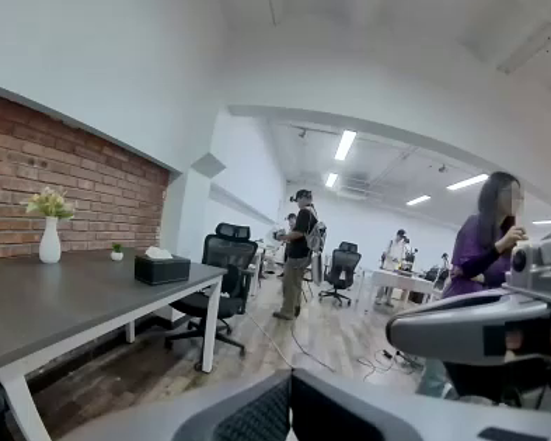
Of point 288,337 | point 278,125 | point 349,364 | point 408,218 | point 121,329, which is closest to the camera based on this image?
point 121,329

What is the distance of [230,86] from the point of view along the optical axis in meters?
1.957

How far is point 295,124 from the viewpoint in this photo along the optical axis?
3.788m

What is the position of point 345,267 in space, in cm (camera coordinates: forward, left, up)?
(370.1, -130.4, -84.5)

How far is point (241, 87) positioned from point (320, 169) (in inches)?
146.44

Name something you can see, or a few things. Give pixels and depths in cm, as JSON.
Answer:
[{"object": "small tissue box", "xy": [163, 267], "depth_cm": 76.9}]

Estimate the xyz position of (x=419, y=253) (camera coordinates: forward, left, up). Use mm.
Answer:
(4615, -3644, -695)

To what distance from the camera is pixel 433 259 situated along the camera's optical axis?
4.531 m

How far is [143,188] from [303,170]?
4.411 metres

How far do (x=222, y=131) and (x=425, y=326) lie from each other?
2.163 meters

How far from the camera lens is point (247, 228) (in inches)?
84.02

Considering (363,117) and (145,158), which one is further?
(363,117)

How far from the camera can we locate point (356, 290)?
4.374 metres

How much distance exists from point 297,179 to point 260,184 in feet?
5.421

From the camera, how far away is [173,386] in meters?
0.987

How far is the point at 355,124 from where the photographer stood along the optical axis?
1.867 metres

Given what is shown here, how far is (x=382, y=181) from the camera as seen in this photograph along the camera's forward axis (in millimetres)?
4999

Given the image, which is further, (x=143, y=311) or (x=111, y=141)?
(x=111, y=141)
